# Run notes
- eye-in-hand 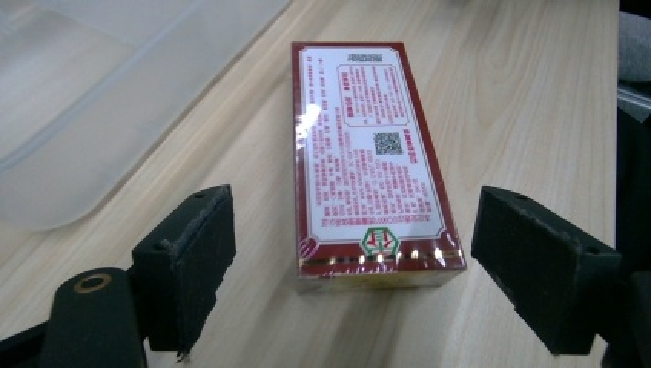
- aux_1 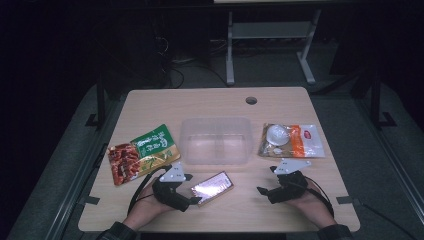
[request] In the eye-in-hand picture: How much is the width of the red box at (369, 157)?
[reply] 5.8 cm
